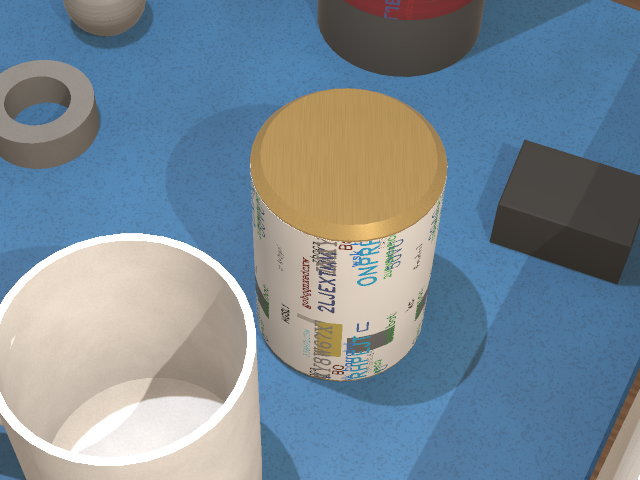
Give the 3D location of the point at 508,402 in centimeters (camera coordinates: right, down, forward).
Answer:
(8.0, 6.9, 51.3)

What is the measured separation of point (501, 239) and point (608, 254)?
0.050 m

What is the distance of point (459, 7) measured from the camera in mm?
595

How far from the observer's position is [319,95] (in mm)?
465

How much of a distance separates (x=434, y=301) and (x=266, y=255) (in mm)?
107

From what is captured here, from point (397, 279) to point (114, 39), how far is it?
253 mm

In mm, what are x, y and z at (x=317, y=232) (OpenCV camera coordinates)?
(-1, -3, 431)

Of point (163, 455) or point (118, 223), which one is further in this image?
point (118, 223)

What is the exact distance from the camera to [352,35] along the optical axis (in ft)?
2.006

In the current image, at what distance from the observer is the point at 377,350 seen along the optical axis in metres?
0.498

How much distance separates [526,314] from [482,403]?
0.051 meters

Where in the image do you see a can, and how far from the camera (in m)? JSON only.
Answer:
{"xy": [344, 230], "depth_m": 0.430}

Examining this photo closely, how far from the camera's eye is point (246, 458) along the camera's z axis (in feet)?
1.430

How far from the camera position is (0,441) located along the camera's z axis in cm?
49.8

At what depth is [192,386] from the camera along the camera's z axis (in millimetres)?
510

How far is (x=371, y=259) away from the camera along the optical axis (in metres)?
0.441

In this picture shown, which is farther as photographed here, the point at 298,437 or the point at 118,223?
the point at 118,223

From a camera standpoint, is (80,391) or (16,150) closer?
(80,391)
